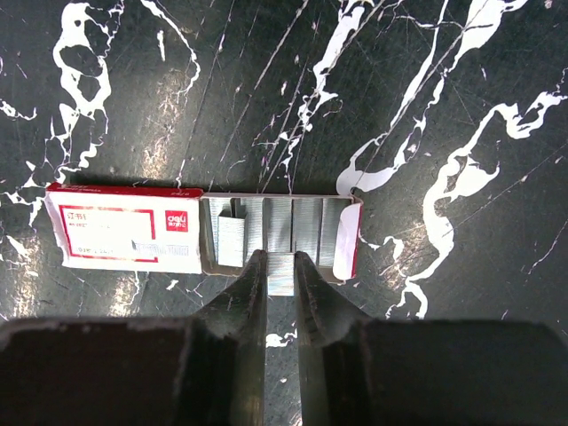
In camera coordinates, the surface at 261,177 has a depth of 0.158 m.
The range from the camera to the surface at 248,65 is 0.140 m.
In this image, the depth of the surface at 200,167 is roughly 0.158 m.
